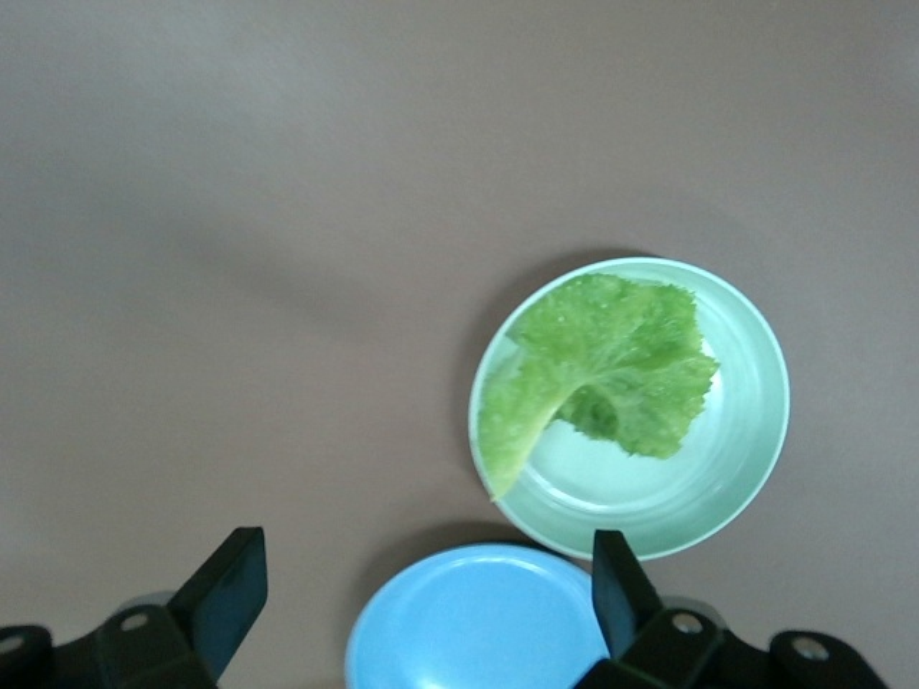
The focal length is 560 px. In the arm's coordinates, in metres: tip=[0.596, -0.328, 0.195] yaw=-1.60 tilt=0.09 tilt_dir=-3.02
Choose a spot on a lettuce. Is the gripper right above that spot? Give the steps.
Lettuce: at (603, 373)
Where the gripper would land: (444, 388)
Gap right in the image ≈ 0.098 m
Gap up in the image ≈ 0.016 m
Image right, in the arm's axes = (cos(yaw), sin(yaw)) = (cos(-1.60), sin(-1.60)) = (-0.029, -1.000)
Image up, in the arm's axes = (-sin(yaw), cos(yaw)) = (1.000, -0.029)
Move = gap right × image right + gap up × image up = 0.098 × (-0.029, -1.000) + 0.016 × (1.000, -0.029) = (0.013, -0.098) m
Goal = tip + move = (0.596, -0.328) + (0.013, -0.098) = (0.609, -0.426) m
Distance to move = √(0.013² + (-0.098)²) = 0.099 m
Lined up (within 0.02 m)? 0.099 ≥ 0.02, so no
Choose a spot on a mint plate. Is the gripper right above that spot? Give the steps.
Mint plate: at (747, 474)
Where the gripper would land: (444, 388)
Gap right in the image ≈ 0.195 m
Gap up in the image ≈ -0.055 m
Image right, in the arm's axes = (cos(yaw), sin(yaw)) = (cos(-1.60), sin(-1.60)) = (-0.029, -1.000)
Image up, in the arm's axes = (-sin(yaw), cos(yaw)) = (1.000, -0.029)
Move = gap right × image right + gap up × image up = 0.195 × (-0.029, -1.000) + (-0.055) × (1.000, -0.029) = (-0.061, -0.193) m
Goal = tip + move = (0.596, -0.328) + (-0.061, -0.193) = (0.535, -0.521) m
Distance to move = √((-0.061)² + (-0.193)²) = 0.202 m
Lined up (within 0.02 m)? 0.202 ≥ 0.02, so no
